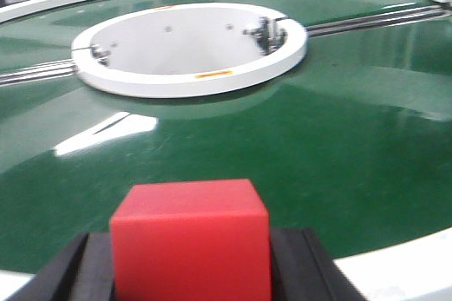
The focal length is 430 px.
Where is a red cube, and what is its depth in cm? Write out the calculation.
Location: (191, 239)
Endpoints: (116, 275), (269, 267)
Span in pixels = sqrt((269 - 116)^2 + (275 - 267)^2) = 153 px
True span ≈ 3.5 cm
Depth = focal length * true span / span in pixels = 430 * 3.5 / 153 = 9.8 cm
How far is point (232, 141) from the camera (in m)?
0.693
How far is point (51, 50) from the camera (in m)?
1.215
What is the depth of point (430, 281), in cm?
37.6
